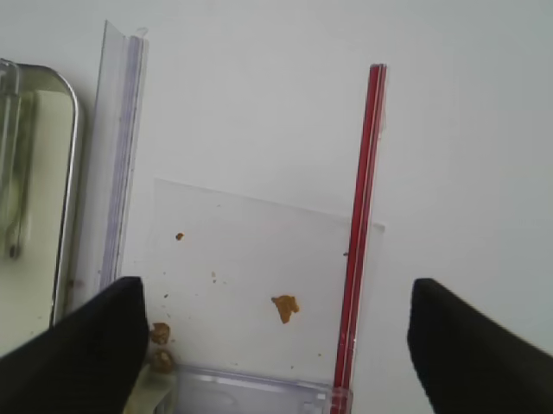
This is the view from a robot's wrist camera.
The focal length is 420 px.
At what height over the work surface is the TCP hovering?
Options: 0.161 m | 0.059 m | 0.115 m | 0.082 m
0.161 m
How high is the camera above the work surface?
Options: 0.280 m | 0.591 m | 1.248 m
0.280 m
